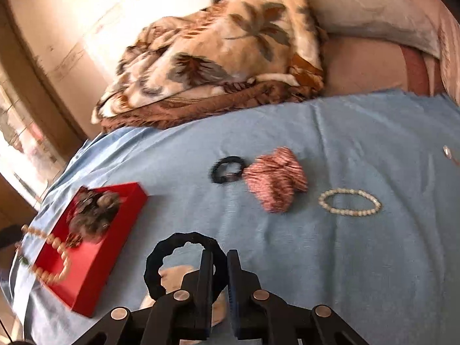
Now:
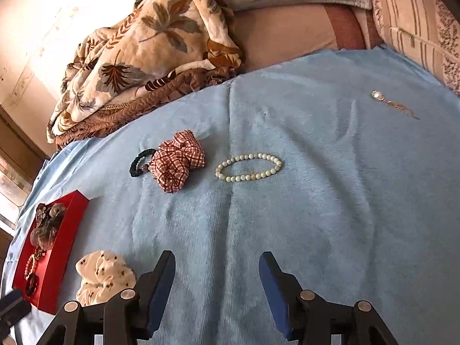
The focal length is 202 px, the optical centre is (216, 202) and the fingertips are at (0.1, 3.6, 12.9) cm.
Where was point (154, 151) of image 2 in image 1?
[243, 161]
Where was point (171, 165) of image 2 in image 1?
[278, 184]
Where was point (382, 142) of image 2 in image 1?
[452, 200]
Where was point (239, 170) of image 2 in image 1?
[340, 203]
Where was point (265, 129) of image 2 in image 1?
[361, 166]
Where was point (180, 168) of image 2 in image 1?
[288, 189]
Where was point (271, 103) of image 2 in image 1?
[361, 139]
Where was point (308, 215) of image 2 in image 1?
[405, 262]
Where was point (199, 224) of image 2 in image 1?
[306, 254]
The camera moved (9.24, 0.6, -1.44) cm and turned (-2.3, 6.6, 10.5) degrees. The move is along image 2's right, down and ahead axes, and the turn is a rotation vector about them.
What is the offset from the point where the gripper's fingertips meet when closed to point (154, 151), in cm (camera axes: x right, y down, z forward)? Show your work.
In image 1: (243, 161)
Lens distortion: too large to triangulate
Estimated depth ≈ 31.7 cm
Right of the camera ≈ -10.3 cm
Down from the camera ≈ -8.4 cm
From the fingertips = (right, down, depth) - fingertips = (-10.3, -8.4, 31.7) - (0.1, 3.6, 12.9) = (-10.4, -12.0, 18.8) cm
Is that point where the fingertips would close? no
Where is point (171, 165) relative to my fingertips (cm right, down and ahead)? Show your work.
In image 1: (278, 184)
Lens distortion: small
Without the rotation = (278, 184) rotated by (2.3, -6.6, -10.5) degrees = (249, 168)
Parallax in x = 249 - 171 = 78 px
Pixels from centre = 249 - 216 = 33 px
Depth = (focal length · move right - pixels from centre · move ahead) / parallax = (202 · 9.24 - 33 · (-1.44)) / 78 = (1866.48 - (-47.52)) / 78 = 1914 / 78 = 24.5 cm
Right of the camera ≈ -5.6 cm
Down from the camera ≈ -4.6 cm
From the fingertips = (right, down, depth) - fingertips = (-5.6, -4.6, 24.5) - (0.1, 3.6, 12.9) = (-5.7, -8.2, 11.6) cm
Is that point where the fingertips would close? no
